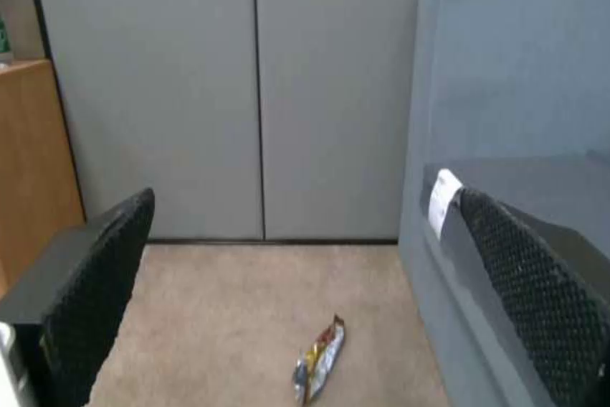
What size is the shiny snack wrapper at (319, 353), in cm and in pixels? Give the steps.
Real span ≈ 19.7 cm
Edge pixels: (297, 399), (338, 317)
Span in pixels = sqrt((338 - 297)^2 + (399 - 317)^2) = 92 px
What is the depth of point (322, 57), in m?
0.90
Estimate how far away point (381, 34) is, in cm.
87.0
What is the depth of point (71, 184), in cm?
104.6
